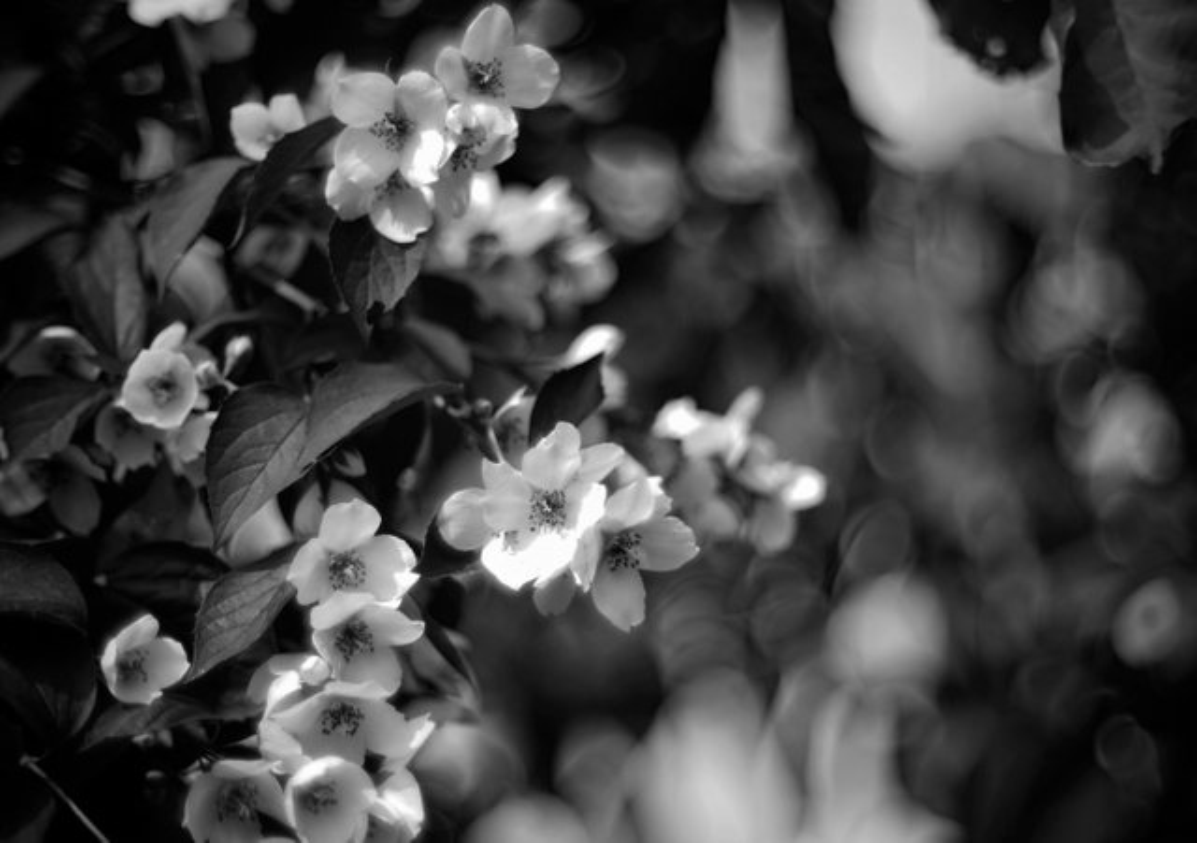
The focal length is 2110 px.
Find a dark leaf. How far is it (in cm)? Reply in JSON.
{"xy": [253, 455], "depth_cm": 41.7}
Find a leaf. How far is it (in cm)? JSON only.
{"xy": [294, 434], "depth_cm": 42.1}
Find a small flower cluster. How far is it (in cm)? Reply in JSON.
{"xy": [569, 526], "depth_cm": 42.5}
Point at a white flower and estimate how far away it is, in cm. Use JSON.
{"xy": [532, 507], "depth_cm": 42.3}
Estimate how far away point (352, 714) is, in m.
0.416
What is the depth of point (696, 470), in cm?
50.9
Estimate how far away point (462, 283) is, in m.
0.548
